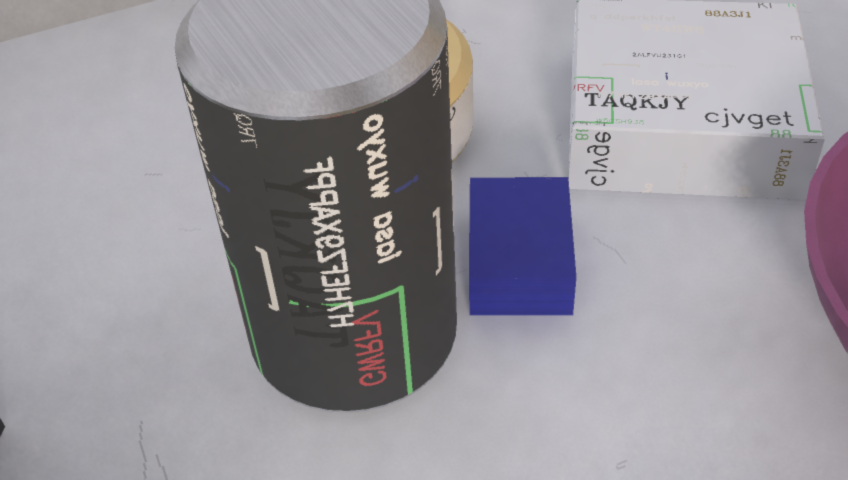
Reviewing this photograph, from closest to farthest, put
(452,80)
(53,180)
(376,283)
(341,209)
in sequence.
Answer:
(341,209)
(376,283)
(452,80)
(53,180)

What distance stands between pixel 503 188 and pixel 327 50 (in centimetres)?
12.8

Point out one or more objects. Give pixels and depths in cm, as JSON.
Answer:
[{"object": "box", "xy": [692, 99], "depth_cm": 37.5}]

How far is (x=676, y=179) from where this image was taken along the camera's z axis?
37.9 centimetres

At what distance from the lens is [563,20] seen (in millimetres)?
461

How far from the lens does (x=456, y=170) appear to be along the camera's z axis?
39.9cm

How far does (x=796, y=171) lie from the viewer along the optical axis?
370 mm

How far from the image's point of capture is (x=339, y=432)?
1.056ft

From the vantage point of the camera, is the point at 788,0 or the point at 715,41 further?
the point at 788,0

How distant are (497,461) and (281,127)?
126mm

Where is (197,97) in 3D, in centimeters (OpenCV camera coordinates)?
(-5.2, -3.3, 25.0)

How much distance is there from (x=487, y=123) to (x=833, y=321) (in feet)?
0.547

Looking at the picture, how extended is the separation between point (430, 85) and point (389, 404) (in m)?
0.110

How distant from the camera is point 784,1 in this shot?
464 millimetres

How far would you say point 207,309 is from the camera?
0.357 metres

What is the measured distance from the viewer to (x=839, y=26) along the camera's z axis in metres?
0.450

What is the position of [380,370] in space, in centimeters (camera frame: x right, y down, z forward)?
(-1.2, 3.7, 31.0)

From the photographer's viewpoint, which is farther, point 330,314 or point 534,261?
point 534,261
